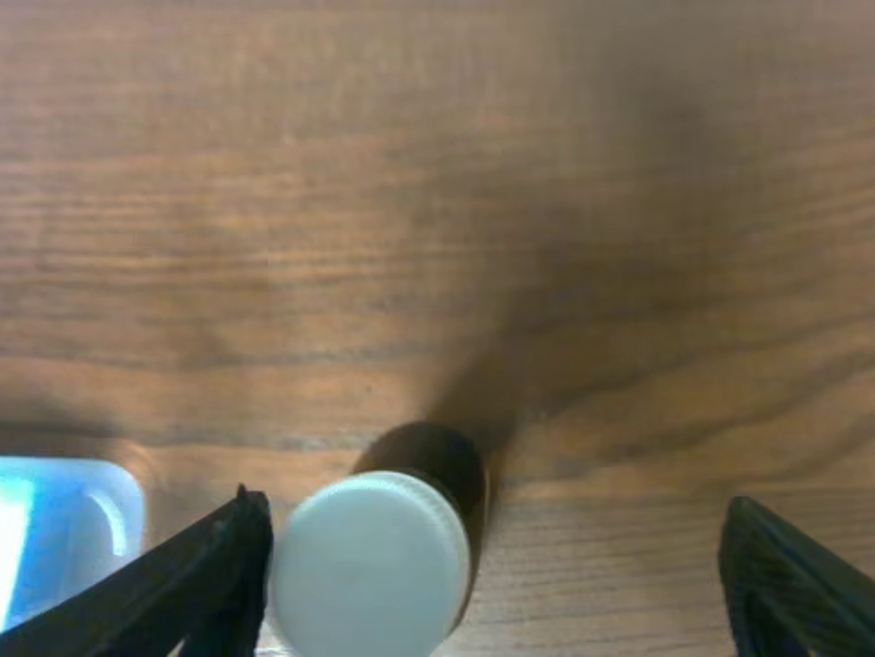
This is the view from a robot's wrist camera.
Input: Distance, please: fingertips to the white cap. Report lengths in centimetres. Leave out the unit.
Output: 2.0
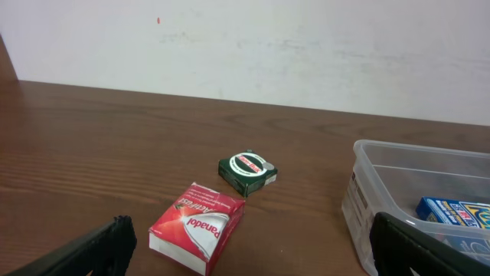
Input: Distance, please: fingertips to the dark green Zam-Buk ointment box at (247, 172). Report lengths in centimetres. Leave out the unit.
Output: 25.2
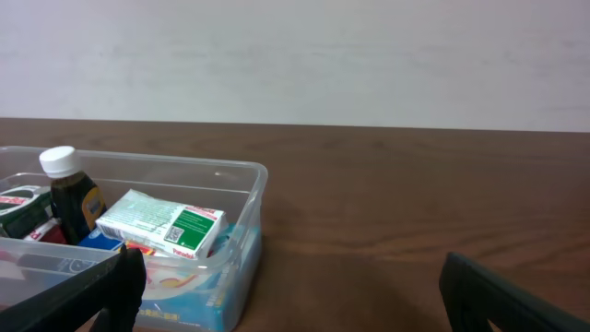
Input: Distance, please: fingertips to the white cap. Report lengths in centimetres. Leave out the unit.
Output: 28.3
